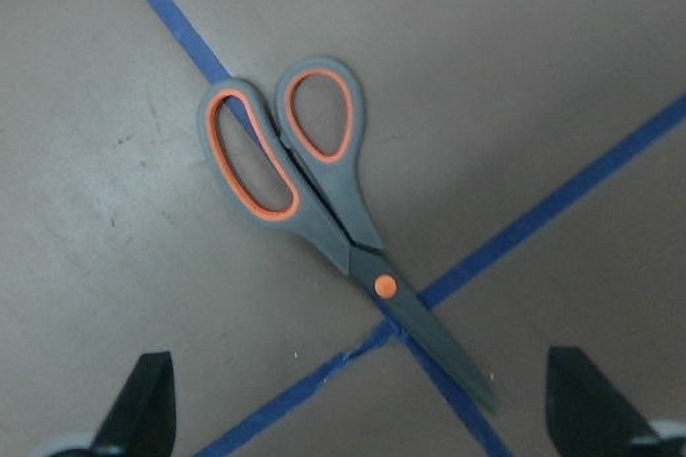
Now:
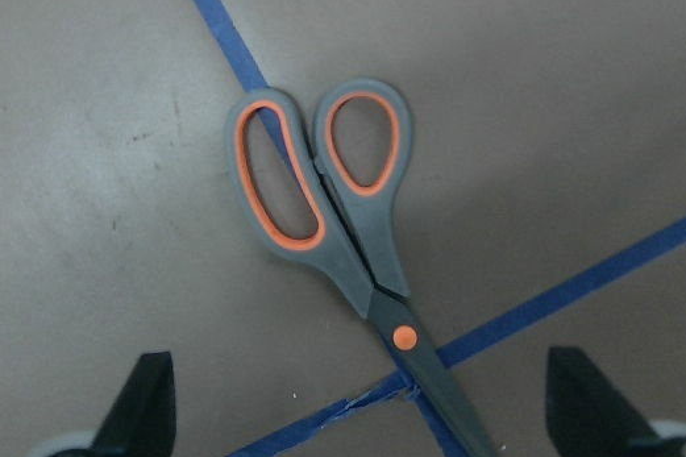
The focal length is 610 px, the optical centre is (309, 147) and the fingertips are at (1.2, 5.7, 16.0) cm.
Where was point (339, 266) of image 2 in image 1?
[316, 230]
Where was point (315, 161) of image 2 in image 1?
[281, 138]
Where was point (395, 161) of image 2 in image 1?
[352, 127]
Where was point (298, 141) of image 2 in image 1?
[263, 122]
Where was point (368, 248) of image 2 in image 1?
[340, 209]
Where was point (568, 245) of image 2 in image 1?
[520, 183]
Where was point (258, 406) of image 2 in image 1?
[265, 369]
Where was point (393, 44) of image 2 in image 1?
[335, 23]
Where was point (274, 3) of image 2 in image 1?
[225, 2]
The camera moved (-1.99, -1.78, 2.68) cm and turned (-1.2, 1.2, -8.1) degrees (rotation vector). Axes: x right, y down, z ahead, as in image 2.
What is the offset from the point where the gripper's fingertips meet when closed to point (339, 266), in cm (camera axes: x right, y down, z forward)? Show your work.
Match in image 1: (316, 230)
Lens distortion: small
Without the rotation = (316, 230) rotated by (1.2, -1.2, 8.1) degrees = (292, 216)
Disparity in y = 216 - 266 = -50 px
Pixels from centre = 216 - 147 = 69 px
Depth = (focal length * move down - pixels from centre * move ahead) / disparity = (610 * (-1.78) - 69 * 2.68) / (-50) = (-1085.8 - 184.92) / (-50) = -1270.72 / (-50) = 25.4 cm
Right of the camera = (x - centre x) * depth / focal length = (339 - 309) * 25.4 / 610 = 1.2 cm
Down from the camera = (y - centre y) * depth / focal length = (266 - 147) * 25.4 / 610 = 5.0 cm
Offset = (right, down, depth) - fingertips = (1.2, 5.0, 25.4) - (1.2, 5.7, 16.0) = (0.0, -0.7, 9.4) cm
Between the fingers? no
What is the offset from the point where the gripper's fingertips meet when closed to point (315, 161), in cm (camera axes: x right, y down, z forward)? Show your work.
Match in image 1: (281, 138)
Lens distortion: small
Without the rotation = (281, 138) rotated by (1.2, -1.2, 8.1) degrees = (271, 120)
Disparity in x = 271 - 315 = -44 px
Pixels from centre = 271 - 309 = -38 px
Depth = (focal length * move right - pixels from centre * move ahead) / disparity = (610 * (-1.99) - (-38) * 2.68) / (-44) = (-1213.9 - (-101.84)) / (-44) = -1112.06 / (-44) = 25.3 cm
Right of the camera = (x - centre x) * depth / focal length = (315 - 309) * 25.3 / 610 = 0.2 cm
Down from the camera = (y - centre y) * depth / focal length = (161 - 147) * 25.3 / 610 = 0.6 cm
Offset = (right, down, depth) - fingertips = (0.2, 0.6, 25.3) - (1.2, 5.7, 16.0) = (-1.0, -5.1, 9.3) cm
Between the fingers? no
